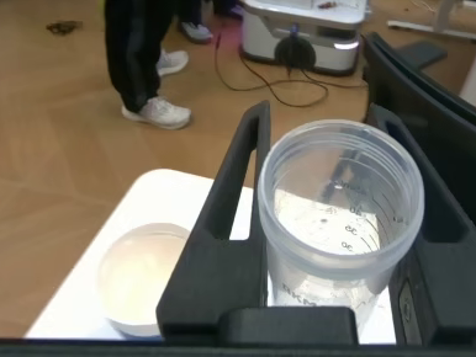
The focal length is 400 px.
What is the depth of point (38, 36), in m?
2.02
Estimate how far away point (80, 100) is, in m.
1.65
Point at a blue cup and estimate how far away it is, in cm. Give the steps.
Position in the image: (142, 276)
Edge pixels: (120, 330), (152, 222)
Apparent size = sqrt((152 - 120)^2 + (330 - 222)^2) = 113 px
Actual size: about 7.3 cm
Distance = focal length * actual size / apparent size = 400 * 7.3 / 113 = 25.8 cm
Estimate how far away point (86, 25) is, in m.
2.13
